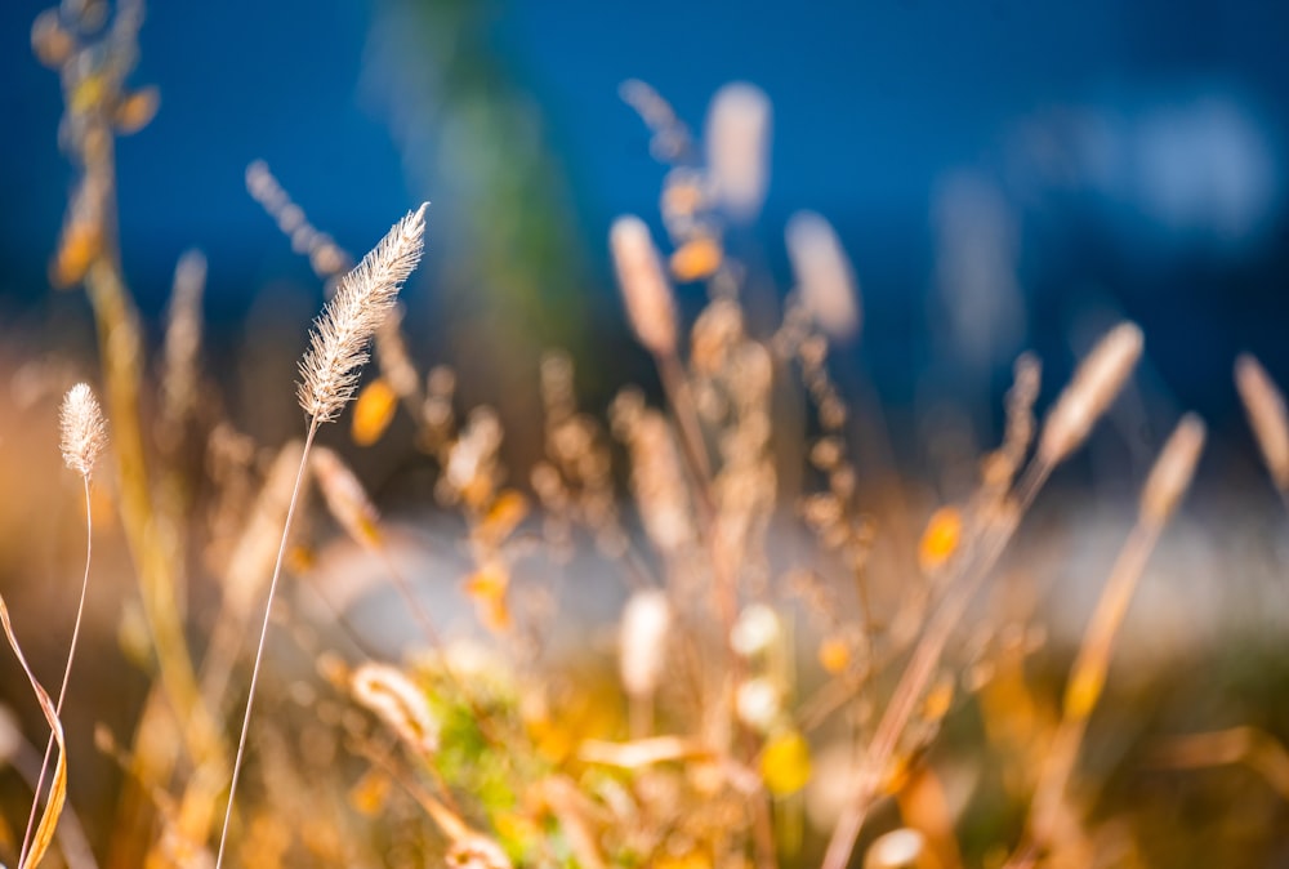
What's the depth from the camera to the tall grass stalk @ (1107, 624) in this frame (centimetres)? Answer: 64.3 cm
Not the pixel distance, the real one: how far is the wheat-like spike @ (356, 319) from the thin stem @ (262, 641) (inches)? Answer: 3.3 in
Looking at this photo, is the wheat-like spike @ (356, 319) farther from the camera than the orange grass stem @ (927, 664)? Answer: no
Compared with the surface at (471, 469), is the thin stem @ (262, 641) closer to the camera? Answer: yes
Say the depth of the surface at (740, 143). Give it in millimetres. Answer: 665 mm
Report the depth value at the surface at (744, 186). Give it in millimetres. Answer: 659 mm
